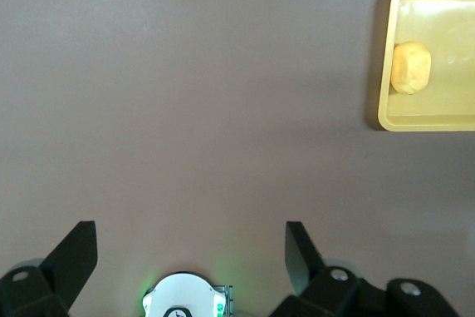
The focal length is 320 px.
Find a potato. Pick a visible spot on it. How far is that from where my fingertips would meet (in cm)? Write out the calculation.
Where the fingertips would meet: at (191, 242), depth ≈ 16.4 cm
Potato: at (411, 68), depth ≈ 56.2 cm
Ahead = object depth − fingertip depth = 56.2 − 16.4 = 39.8 cm
Right of the fingertips ≈ 36.1 cm
Down from the fingertips ≈ -15.4 cm
Distance = √(ahead² + right² + down²) = √(39.8² + 36.1² + (-15.4)²) = 55.9 cm
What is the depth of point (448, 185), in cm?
64.7
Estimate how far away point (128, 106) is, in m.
0.630
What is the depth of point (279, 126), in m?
0.630
